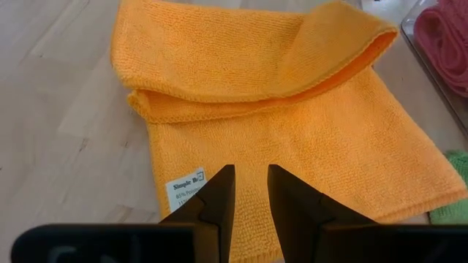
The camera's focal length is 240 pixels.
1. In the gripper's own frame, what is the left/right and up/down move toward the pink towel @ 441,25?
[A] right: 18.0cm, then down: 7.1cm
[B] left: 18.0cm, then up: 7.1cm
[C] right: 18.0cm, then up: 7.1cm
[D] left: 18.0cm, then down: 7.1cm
[C] right: 18.0cm, then up: 7.1cm
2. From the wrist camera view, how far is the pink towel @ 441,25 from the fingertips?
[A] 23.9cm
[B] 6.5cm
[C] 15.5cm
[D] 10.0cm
[A] 23.9cm
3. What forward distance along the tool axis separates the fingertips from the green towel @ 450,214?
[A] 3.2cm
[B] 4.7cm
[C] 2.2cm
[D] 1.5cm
[A] 3.2cm
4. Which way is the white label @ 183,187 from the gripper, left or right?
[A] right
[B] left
[B] left
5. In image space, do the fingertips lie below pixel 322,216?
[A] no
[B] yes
[A] no
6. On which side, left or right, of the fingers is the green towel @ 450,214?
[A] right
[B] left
[A] right
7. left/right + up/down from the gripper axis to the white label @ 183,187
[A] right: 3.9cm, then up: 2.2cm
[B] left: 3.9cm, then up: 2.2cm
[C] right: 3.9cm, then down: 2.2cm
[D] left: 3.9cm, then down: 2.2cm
[D] left: 3.9cm, then down: 2.2cm
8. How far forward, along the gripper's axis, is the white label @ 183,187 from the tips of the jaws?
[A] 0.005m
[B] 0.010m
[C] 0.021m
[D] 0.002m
[C] 0.021m
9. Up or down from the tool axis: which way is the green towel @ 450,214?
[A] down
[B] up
[A] down
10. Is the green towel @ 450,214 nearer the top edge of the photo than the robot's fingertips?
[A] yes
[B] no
[B] no
